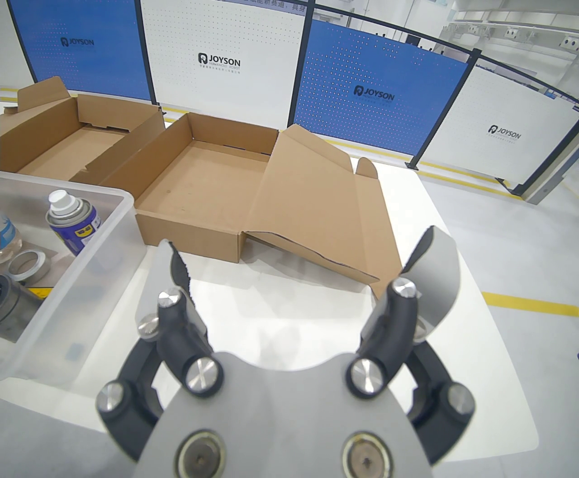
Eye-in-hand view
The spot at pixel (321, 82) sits 193.7 cm from the camera.
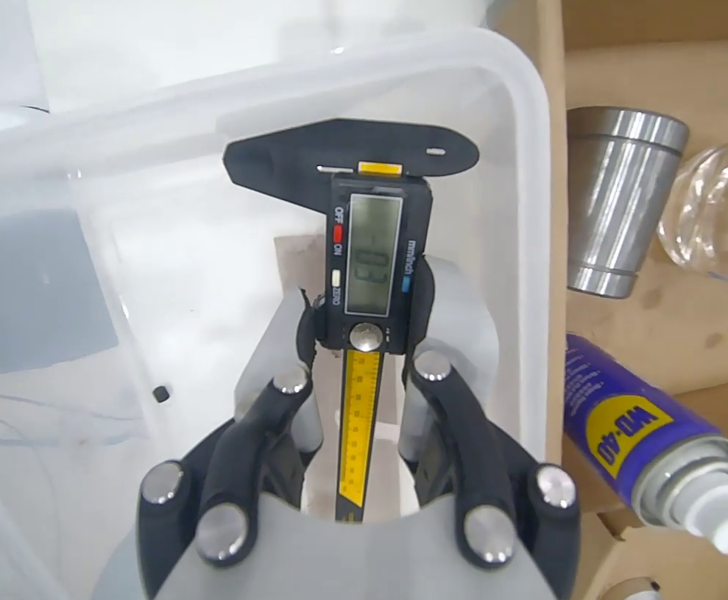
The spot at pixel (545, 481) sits 6.9 cm from the camera.
